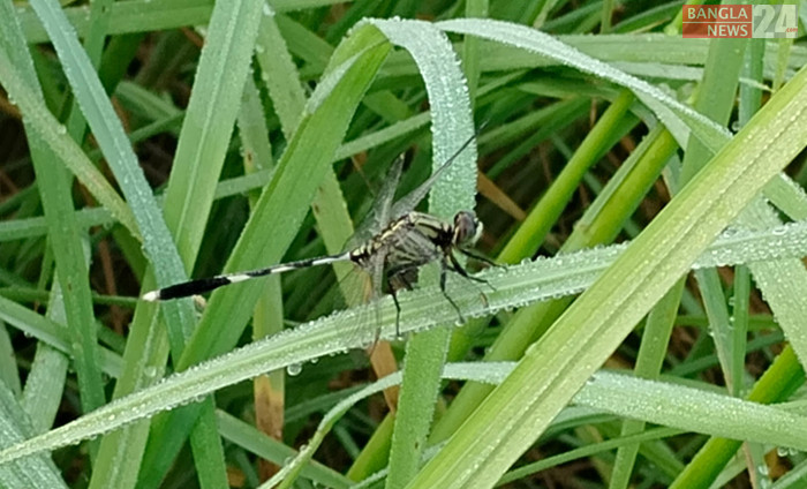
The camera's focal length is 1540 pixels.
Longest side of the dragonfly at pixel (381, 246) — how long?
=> 1.9 inches.
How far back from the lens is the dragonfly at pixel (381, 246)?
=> It's roughly 8.4 inches from the lens.
